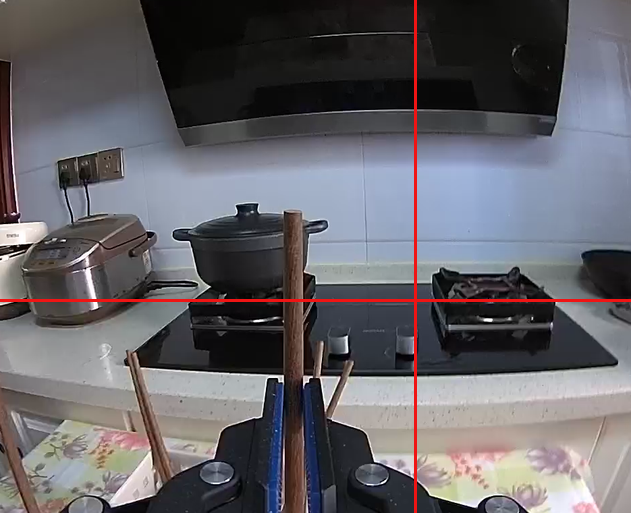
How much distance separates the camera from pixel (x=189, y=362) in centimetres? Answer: 61.9
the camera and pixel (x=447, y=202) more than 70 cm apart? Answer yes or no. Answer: yes
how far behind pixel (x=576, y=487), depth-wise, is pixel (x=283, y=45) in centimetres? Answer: 40.0
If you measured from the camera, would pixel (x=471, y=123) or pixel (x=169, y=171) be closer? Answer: pixel (x=471, y=123)
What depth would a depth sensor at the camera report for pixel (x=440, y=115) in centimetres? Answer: 87.0
